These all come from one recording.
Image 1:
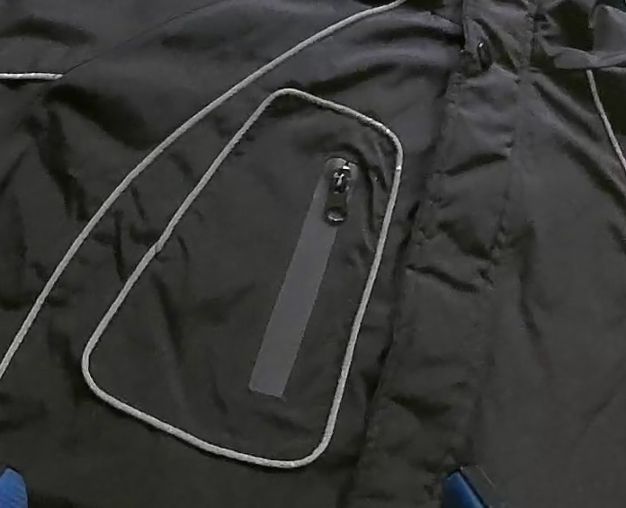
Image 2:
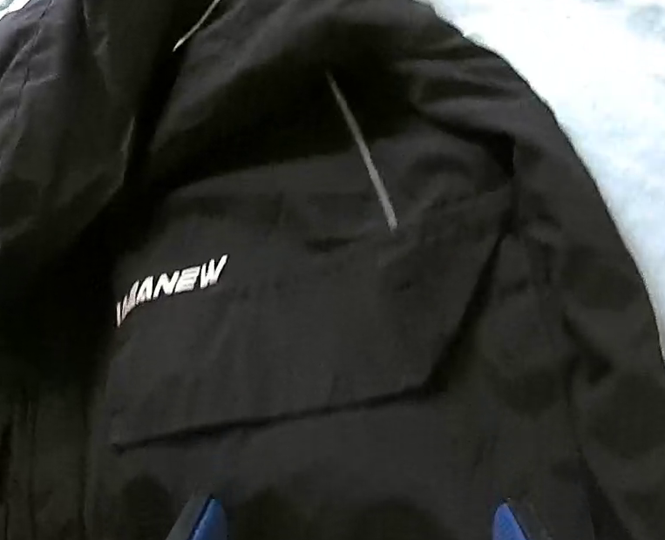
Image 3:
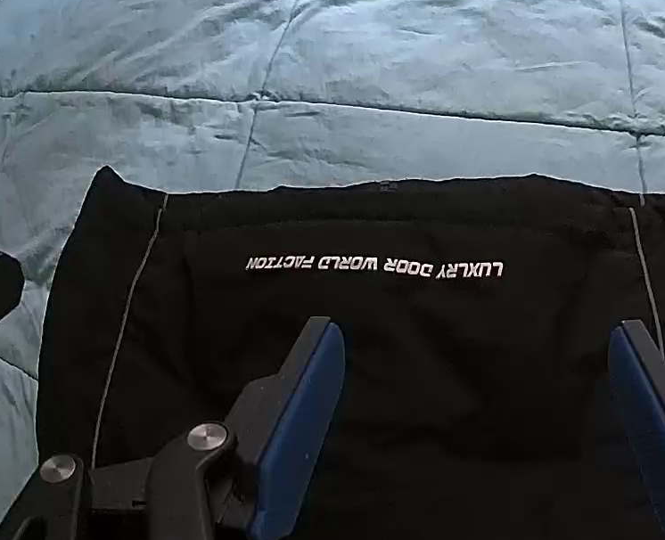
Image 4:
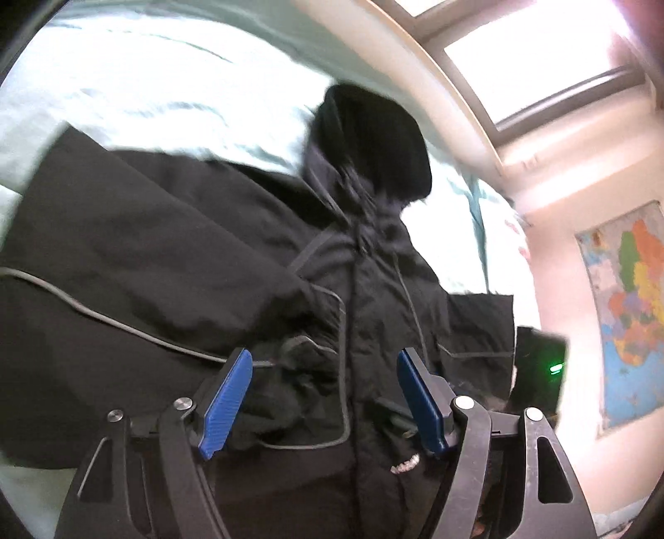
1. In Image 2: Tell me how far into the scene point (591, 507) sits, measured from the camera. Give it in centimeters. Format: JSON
{"result_cm": 12.9}
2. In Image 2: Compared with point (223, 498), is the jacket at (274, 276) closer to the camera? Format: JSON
{"result": false}
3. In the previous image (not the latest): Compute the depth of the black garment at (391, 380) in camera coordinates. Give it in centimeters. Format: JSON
{"result_cm": 36.3}
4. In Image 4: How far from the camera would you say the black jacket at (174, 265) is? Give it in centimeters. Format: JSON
{"result_cm": 15.6}
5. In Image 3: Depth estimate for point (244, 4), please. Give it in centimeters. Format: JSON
{"result_cm": 56.6}
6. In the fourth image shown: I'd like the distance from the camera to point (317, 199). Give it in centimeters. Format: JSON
{"result_cm": 26.7}
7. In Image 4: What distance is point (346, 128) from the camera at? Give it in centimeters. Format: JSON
{"result_cm": 30.9}
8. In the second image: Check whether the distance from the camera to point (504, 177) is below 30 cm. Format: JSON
{"result": true}
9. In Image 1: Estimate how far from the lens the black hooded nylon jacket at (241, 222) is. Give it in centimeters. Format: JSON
{"result_cm": 23.0}
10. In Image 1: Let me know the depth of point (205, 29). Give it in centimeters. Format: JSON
{"result_cm": 24.3}
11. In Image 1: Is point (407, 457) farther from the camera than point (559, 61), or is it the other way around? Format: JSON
{"result": "point (559, 61)"}
